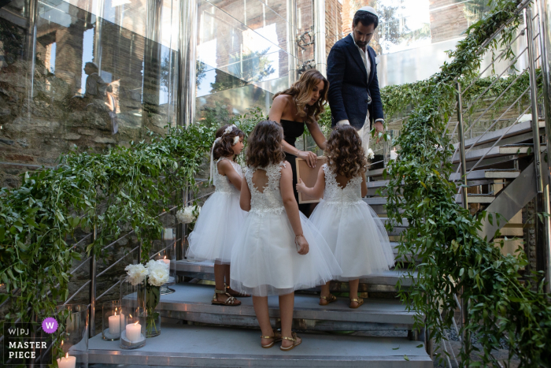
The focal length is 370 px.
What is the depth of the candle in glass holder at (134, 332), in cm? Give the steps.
Opposite edges: (136, 321), (136, 342)
Real size ≈ 14.4 cm
Apparent size = 342 - 321 = 21 px
Distance = focal length · real size / apparent size = 370 · 14.4 / 21 = 253.7 cm
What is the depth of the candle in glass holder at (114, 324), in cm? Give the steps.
Opposite edges: (115, 312), (115, 334)
Real size ≈ 16.3 cm
Apparent size = 334 - 312 = 22 px
Distance = focal length · real size / apparent size = 370 · 16.3 / 22 = 274.1 cm
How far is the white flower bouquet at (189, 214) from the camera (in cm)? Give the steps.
Opposite edges: (176, 218), (200, 208)
Real size ≈ 25.7 cm
Apparent size = √((200 - 176)² + (218 - 208)²) = 26 px
Distance = focal length · real size / apparent size = 370 · 25.7 / 26 = 365.7 cm
